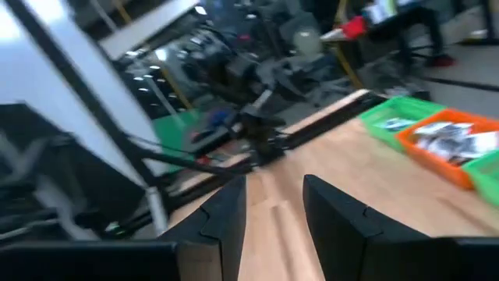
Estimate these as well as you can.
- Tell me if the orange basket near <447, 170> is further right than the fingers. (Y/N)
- Y
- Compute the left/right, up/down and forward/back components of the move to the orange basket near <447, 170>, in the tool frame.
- right 28.4 cm; down 12.1 cm; forward 24.7 cm
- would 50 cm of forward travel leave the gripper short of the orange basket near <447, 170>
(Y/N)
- N
